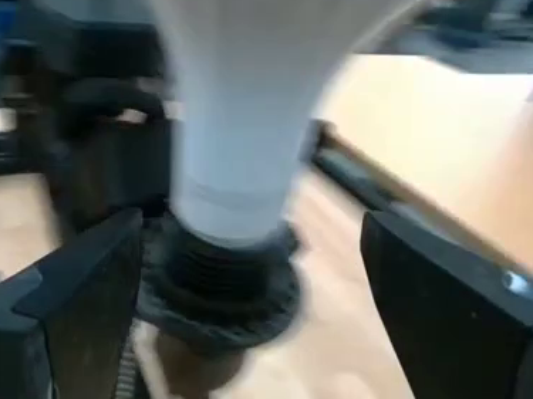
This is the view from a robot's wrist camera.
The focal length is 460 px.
In 3D, how far are the fingertips from the black socket at 216,293 in centimetres? No need to be exact. 3
